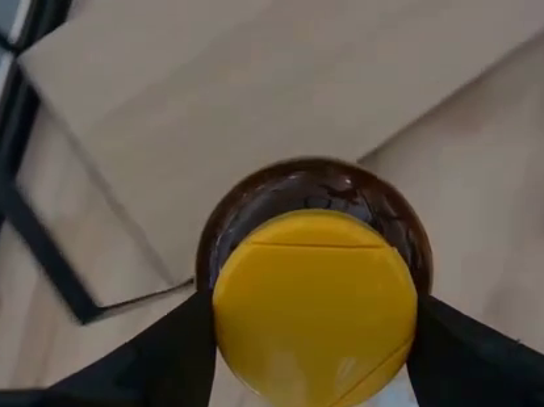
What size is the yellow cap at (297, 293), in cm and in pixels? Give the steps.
True size ≈ 4.4 cm
Edge pixels: (244, 240), (386, 382)
Size in pixels = √((386 − 244)² + (382 − 240)²) = 201 px
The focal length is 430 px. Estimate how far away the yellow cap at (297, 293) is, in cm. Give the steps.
Depth = focal length × true size / size in pixels = 430 × 4.4 / 201 = 9.4 cm
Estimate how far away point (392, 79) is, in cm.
28.4
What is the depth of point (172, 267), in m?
0.28
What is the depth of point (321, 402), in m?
0.10
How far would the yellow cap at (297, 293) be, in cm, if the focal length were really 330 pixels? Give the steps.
Depth = focal length × true size / size in pixels = 330 × 4.4 / 201 = 7.2 cm
